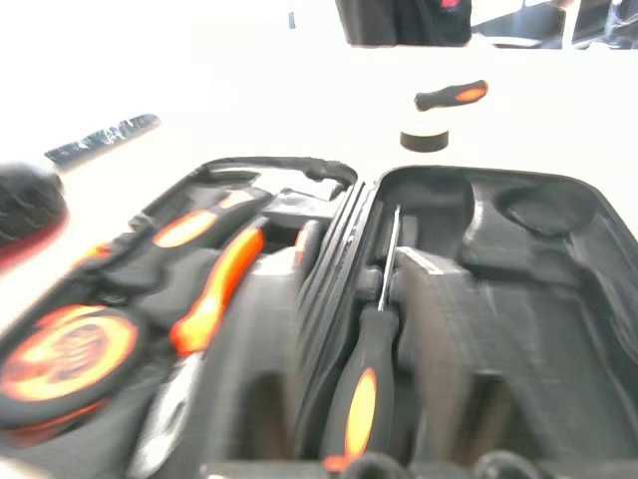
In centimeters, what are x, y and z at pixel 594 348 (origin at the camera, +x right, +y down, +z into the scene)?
(12.2, 4.7, 17.3)

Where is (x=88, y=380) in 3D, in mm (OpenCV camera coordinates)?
(-95, 57, 160)

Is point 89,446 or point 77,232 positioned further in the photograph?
point 77,232

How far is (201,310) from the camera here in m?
0.186

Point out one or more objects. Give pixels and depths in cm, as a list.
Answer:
- screwdriver [361,383]: 15.0 cm

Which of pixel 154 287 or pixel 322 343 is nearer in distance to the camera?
pixel 322 343

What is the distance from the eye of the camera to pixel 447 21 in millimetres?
815

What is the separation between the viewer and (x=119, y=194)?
0.350 metres

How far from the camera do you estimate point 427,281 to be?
82 millimetres

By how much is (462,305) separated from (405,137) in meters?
0.319

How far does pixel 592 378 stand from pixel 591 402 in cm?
1.2

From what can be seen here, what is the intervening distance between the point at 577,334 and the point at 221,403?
7.02 inches

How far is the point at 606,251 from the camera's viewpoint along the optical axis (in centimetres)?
19.7

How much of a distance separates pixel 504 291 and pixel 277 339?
0.148 m

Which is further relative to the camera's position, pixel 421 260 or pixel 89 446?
pixel 89 446

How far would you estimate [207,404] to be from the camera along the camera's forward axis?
0.063m

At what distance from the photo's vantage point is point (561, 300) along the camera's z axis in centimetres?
19.5

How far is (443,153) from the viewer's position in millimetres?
359
